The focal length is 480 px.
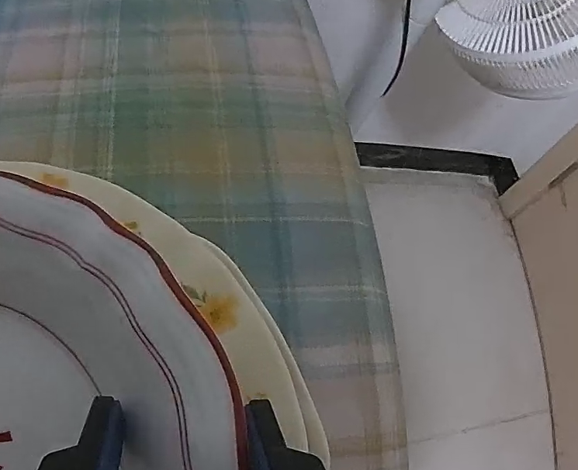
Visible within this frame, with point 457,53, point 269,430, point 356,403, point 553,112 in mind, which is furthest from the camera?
point 553,112

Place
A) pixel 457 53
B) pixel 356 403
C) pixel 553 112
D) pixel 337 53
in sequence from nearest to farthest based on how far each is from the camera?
pixel 356 403 < pixel 457 53 < pixel 337 53 < pixel 553 112

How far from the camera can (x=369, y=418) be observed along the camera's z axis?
0.566ft

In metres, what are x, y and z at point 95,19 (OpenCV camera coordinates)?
(-0.098, -0.121, 0.226)

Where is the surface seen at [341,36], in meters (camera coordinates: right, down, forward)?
(0.099, -0.326, 0.740)

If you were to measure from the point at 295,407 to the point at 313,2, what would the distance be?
2.200 feet

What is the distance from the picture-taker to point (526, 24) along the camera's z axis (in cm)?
40.8

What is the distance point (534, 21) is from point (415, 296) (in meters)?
0.727

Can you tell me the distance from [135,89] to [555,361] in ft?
3.787

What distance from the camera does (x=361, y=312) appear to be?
0.623 ft

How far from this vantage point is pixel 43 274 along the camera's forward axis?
0.404ft

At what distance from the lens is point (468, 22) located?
18.45 inches

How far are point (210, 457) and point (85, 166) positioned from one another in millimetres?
137

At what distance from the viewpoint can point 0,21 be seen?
215mm

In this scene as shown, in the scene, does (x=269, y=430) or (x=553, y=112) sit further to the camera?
(x=553, y=112)

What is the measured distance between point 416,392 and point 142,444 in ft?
3.076

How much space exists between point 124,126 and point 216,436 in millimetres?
148

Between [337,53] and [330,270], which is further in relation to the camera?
[337,53]

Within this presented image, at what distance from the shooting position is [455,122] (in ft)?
3.338

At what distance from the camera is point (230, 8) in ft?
0.819

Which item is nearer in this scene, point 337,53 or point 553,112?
point 337,53

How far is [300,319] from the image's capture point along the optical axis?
0.598ft

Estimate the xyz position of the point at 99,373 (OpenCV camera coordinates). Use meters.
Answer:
(-0.052, 0.039, 0.122)
